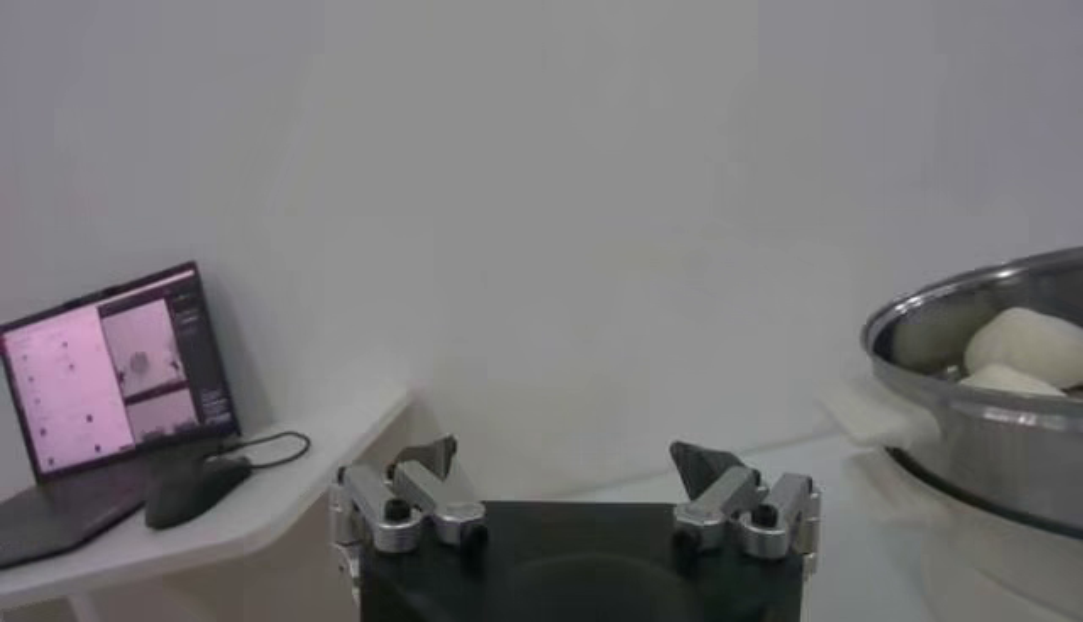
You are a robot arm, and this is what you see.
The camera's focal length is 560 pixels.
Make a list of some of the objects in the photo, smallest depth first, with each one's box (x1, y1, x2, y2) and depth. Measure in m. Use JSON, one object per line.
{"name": "silver steamer pot", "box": [861, 248, 1083, 539], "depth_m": 0.278}
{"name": "white steamed bun", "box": [961, 363, 1064, 397], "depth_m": 0.363}
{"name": "black computer mouse", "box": [146, 458, 252, 529], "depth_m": 0.525}
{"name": "black laptop", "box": [0, 262, 239, 568], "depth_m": 0.792}

